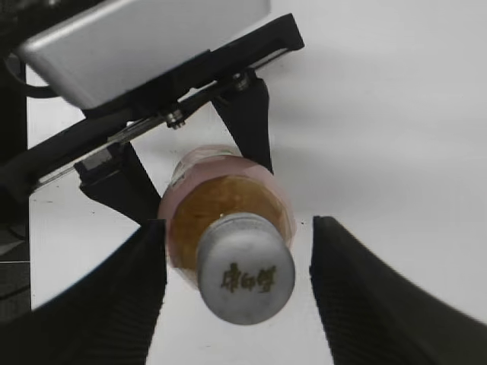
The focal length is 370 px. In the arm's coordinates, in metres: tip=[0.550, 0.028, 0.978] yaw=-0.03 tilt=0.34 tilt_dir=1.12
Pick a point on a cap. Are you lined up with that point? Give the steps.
Cap: at (245, 268)
Going straight down, the gripper lands at: (241, 246)
Offset right in the picture ≈ 0.000 m
Offset up in the picture ≈ -0.005 m
Picture right, in the arm's axes = (cos(yaw), sin(yaw)) = (cos(-0.03), sin(-0.03)) = (1.000, -0.030)
Picture up, in the arm's axes = (-sin(yaw), cos(yaw)) = (0.030, 1.000)
Move = offset right × picture right + offset up × picture up = 0.000 × (1.000, -0.030) + (-0.005) × (0.030, 1.000) = (0.000, -0.005) m
Target = tip + move = (0.550, 0.028) + (0.000, -0.005) = (0.550, 0.023) m
Distance to move = √(0.000² + (-0.005)²) = 0.005 m
Lined up (within 0.02 m)? 0.005 < 0.02, so yes
